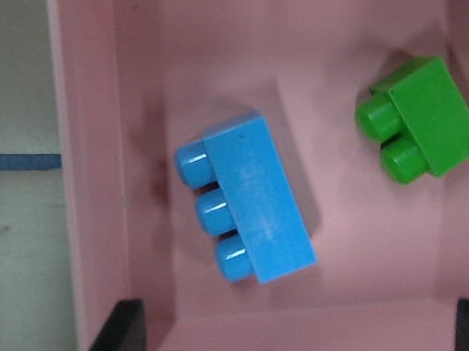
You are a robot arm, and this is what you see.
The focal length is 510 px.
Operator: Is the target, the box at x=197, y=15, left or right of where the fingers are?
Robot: left
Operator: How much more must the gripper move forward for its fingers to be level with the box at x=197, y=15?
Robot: 15.8 cm
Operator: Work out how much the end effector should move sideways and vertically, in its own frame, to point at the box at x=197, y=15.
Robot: left by 5.4 cm and up by 10.4 cm
